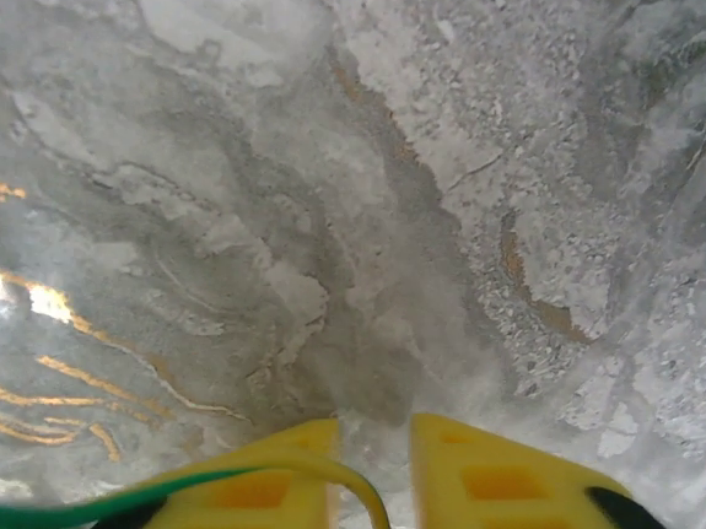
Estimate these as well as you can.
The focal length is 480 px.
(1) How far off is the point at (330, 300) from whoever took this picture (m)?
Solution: ~0.082 m
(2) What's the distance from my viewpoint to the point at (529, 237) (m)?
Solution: ~0.088 m
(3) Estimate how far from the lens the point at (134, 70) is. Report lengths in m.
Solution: ~0.062 m
